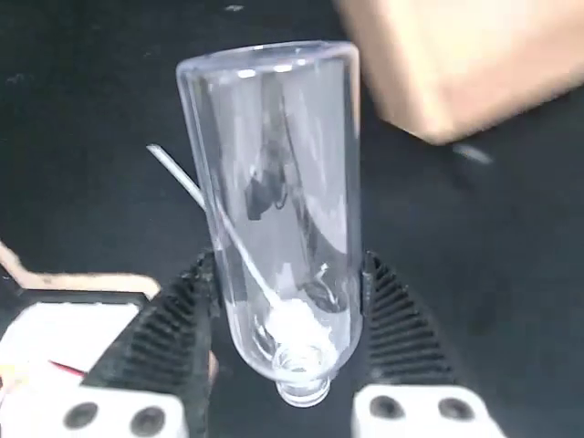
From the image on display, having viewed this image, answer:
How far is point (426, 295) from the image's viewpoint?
0.225 m

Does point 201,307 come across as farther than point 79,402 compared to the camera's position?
Yes

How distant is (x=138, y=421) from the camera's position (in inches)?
3.77

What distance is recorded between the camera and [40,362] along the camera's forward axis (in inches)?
8.28

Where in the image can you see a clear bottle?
(275, 164)

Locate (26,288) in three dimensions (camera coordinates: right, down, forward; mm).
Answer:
(-125, 36, 200)

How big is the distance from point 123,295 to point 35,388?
71 millimetres

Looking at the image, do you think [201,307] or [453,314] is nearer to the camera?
[201,307]

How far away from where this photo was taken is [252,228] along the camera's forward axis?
5.38 inches

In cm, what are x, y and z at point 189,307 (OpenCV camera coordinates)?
(-3.2, 3.0, 13.5)

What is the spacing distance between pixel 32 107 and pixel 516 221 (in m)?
0.236

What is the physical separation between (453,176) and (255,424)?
0.579 ft

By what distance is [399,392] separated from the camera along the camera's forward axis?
0.334 ft

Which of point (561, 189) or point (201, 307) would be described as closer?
point (201, 307)

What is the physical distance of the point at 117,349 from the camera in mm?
115

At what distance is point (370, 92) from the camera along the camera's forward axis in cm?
18.7

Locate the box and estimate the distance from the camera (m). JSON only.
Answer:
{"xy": [456, 64], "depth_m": 0.185}

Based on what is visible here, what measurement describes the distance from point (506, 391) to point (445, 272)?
0.095m

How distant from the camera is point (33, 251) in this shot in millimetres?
196
